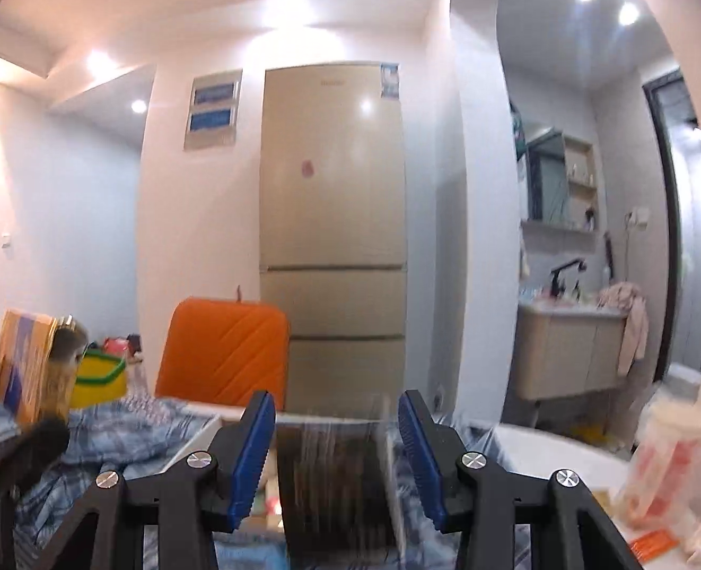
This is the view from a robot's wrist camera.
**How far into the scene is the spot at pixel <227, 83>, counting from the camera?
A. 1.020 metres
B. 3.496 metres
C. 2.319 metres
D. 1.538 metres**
D. 1.538 metres

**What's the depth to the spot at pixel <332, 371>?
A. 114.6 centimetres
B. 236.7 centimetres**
A. 114.6 centimetres

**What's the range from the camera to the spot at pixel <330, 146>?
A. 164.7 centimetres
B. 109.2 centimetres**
B. 109.2 centimetres

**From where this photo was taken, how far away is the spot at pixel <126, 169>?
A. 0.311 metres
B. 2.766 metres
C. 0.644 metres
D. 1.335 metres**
B. 2.766 metres

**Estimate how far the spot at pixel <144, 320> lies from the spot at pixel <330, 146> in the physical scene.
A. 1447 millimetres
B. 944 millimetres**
A. 1447 millimetres

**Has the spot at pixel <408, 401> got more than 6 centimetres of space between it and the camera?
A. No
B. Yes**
B. Yes

